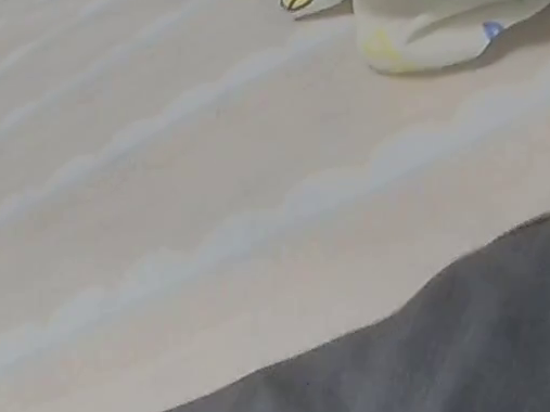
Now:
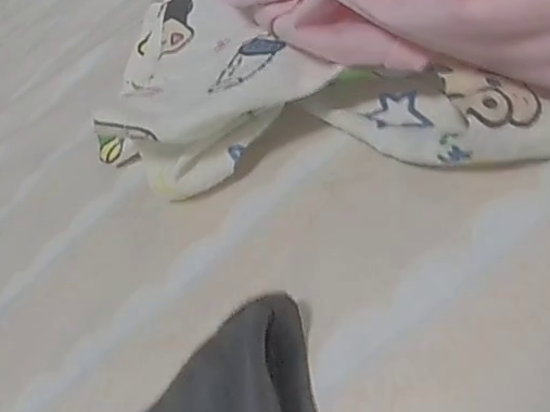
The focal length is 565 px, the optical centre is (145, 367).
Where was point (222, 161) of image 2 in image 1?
[472, 36]
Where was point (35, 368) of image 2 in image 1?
[155, 239]
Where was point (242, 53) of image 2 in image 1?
out of view
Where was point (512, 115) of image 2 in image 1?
out of view
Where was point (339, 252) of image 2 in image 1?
out of view
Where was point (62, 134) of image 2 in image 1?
out of view
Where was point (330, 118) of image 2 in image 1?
out of view
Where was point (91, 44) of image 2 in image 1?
out of view
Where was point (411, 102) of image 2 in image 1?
out of view
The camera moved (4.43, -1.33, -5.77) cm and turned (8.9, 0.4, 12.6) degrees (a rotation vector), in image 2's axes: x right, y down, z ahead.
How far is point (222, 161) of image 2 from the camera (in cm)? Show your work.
In image 1: (472, 36)
Lens distortion: too large to triangulate
Depth ≈ 21.1 cm
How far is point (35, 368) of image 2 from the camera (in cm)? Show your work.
In image 1: (155, 239)
Lens distortion: small
With the camera's turn undone = (155, 239) rotated by (-8.9, -0.4, -12.6) degrees = (133, 329)
Shift in x = 133 − 35 = 98 px
Pixels from centre = 133 − 145 = -12 px
Depth = (focal length × move right − pixels from centre × move ahead) ÷ shift = (565 × 4.43 − (-12) × (-5.77)) ÷ 98 = (2502.95 − 69.24) ÷ 98 = 2433.71 ÷ 98 = 24.8 cm
